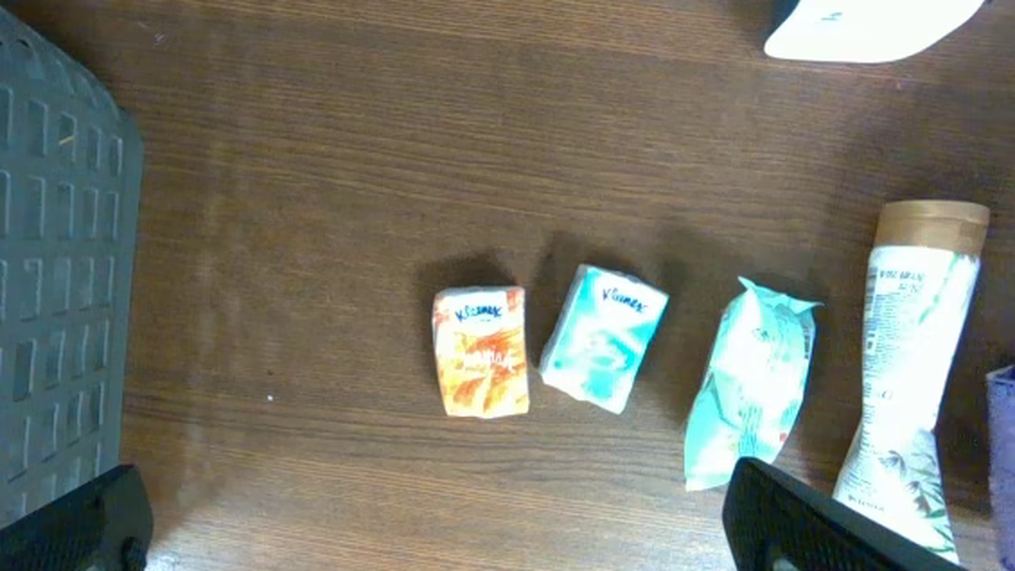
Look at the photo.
1. To place the orange pack seen at x=478, y=313 at the white barcode scanner seen at x=861, y=11, would a person move it down or up in the picture?
a: down
b: up
b
2. If the robot picked up the white barcode scanner seen at x=861, y=11, which horizontal direction would it need to carry it to reach the orange pack seen at x=478, y=313?
a: right
b: left
b
3. To drag the white barcode scanner seen at x=861, y=11 across to the teal tissue pack seen at x=613, y=306, does it go up or down in the image?
a: up
b: down
b
